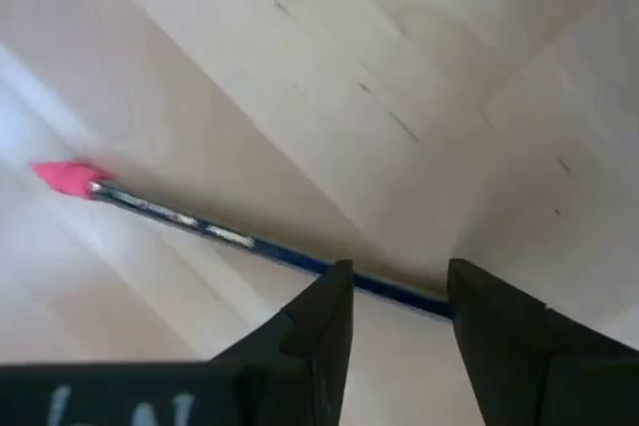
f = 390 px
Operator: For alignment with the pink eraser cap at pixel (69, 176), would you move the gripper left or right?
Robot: left
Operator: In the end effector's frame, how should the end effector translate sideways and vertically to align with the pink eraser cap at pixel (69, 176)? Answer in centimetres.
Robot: left 11.6 and up 2.1
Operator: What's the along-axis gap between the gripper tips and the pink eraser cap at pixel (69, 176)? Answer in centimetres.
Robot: 3.3
